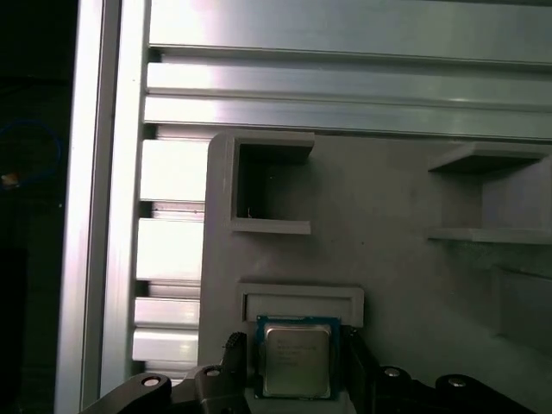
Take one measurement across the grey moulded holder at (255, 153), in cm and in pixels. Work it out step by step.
Actual size ~ 3.9 cm
Edge pixels: (262, 232), (265, 131)
Size in the image = sqrt((265 - 262)**2 + (232 - 131)**2) = 101 px
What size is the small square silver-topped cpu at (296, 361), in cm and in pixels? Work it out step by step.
Actual size ~ 3.2 cm
Edge pixels: (296, 397), (298, 324)
Size in the image = sqrt((298 - 296)**2 + (397 - 324)**2) = 73 px
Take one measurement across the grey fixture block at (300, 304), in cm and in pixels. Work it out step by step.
Actual size ~ 5.6 cm
Edge pixels: (239, 302), (363, 307)
Size in the image = sqrt((363 - 239)**2 + (307 - 302)**2) = 124 px
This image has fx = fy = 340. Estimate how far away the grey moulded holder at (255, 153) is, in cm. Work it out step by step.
Distance = focal length * actual size / size in the image = 340 * 3.9 / 101 = 13.1 cm
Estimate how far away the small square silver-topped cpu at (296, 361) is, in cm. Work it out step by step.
Distance = focal length * actual size / size in the image = 340 * 3.2 / 73 = 14.9 cm
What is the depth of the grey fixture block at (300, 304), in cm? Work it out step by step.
Distance = focal length * actual size / size in the image = 340 * 5.6 / 124 = 15.4 cm
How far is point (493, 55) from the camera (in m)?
0.177
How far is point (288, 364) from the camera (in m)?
0.149
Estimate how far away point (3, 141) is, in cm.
102.4
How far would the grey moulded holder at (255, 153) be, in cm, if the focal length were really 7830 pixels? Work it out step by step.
Distance = focal length * actual size / size in the image = 7830 * 3.9 / 101 = 302.3 cm
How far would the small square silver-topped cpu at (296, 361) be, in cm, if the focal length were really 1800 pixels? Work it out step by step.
Distance = focal length * actual size / size in the image = 1800 * 3.2 / 73 = 78.9 cm
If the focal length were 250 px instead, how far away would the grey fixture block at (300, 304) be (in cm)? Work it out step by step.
Distance = focal length * actual size / size in the image = 250 * 5.6 / 124 = 11.3 cm
